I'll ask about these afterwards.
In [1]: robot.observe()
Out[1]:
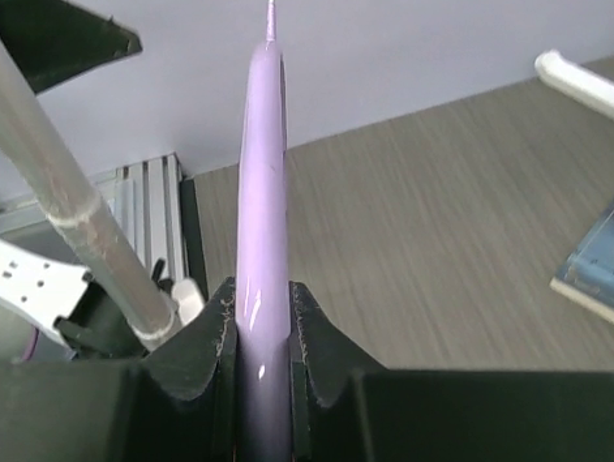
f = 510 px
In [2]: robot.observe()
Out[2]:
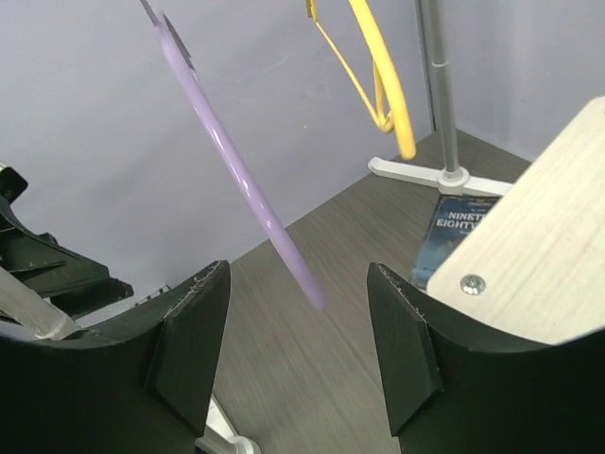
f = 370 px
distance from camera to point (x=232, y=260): 83.2 cm
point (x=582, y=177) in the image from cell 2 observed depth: 21.1 cm
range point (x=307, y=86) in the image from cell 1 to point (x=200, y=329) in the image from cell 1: 61.7 cm
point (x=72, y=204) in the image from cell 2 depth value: 63.6 cm
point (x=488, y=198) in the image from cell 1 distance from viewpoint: 60.5 cm
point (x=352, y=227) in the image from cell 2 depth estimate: 73.4 cm
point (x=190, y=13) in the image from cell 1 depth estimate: 57.7 cm
